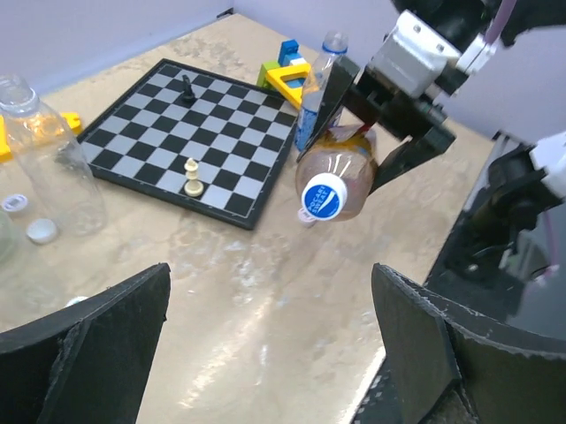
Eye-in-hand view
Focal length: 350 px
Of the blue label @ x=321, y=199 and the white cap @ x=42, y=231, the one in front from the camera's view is the blue label.
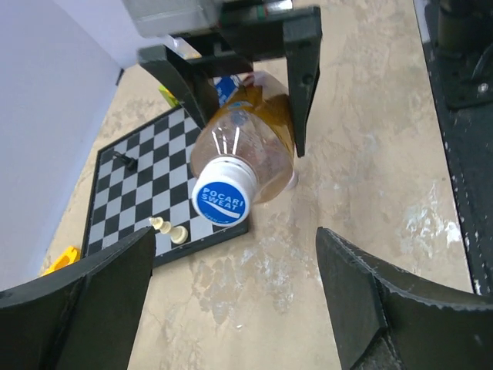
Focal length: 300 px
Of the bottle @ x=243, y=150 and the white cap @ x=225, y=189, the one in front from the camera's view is the white cap.
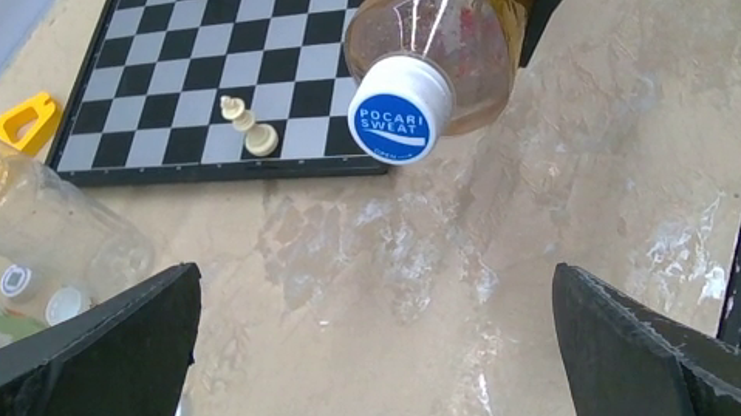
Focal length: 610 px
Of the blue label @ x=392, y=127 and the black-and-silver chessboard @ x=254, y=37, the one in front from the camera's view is the blue label.
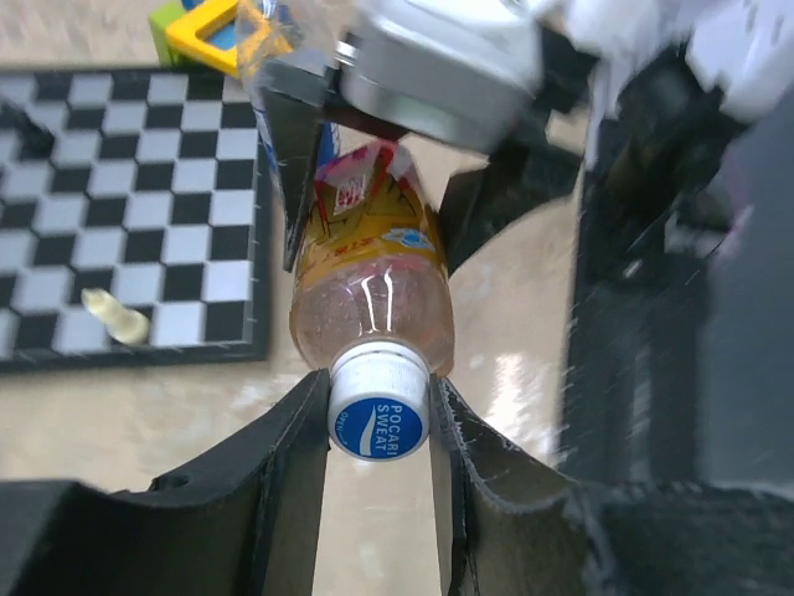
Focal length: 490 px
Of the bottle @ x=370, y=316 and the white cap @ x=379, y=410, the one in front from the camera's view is the white cap.
